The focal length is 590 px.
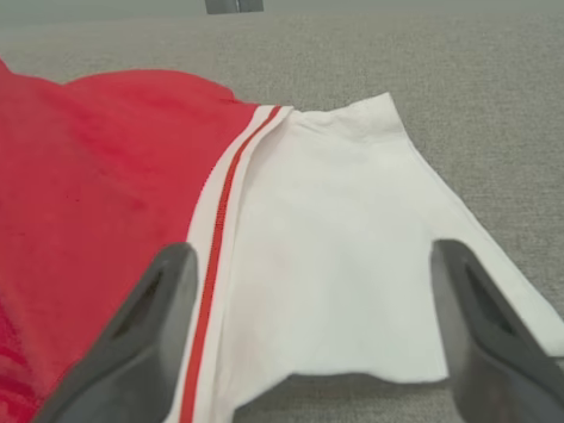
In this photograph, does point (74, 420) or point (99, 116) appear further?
point (99, 116)

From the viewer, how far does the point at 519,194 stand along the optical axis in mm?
232

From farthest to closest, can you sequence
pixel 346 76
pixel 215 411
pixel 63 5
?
pixel 63 5
pixel 346 76
pixel 215 411

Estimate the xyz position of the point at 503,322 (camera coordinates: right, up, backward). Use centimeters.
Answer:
(3.3, -1.6, -8.7)

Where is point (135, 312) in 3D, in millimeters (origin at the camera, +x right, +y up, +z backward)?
(-23, -16, -92)

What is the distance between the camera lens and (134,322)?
90 mm

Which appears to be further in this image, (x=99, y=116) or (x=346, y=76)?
(x=346, y=76)

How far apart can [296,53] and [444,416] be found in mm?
240

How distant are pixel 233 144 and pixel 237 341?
3.67 inches

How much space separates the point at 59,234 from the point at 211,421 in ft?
0.261

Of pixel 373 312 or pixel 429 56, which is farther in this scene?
pixel 429 56

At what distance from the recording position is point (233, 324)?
7.40 inches

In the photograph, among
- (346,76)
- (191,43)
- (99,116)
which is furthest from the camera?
(191,43)

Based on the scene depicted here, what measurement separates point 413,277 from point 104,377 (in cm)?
14.1

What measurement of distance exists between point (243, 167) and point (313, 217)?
0.036 metres

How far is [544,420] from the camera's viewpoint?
7.1 centimetres

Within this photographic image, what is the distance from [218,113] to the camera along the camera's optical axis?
269mm

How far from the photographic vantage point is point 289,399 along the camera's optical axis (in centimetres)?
17.8

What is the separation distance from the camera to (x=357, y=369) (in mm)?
174

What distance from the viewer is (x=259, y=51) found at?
35.8cm

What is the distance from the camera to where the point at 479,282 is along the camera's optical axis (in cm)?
9.3

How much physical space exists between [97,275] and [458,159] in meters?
0.155

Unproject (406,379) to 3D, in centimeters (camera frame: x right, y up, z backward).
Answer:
(3.7, -5.0, -17.5)
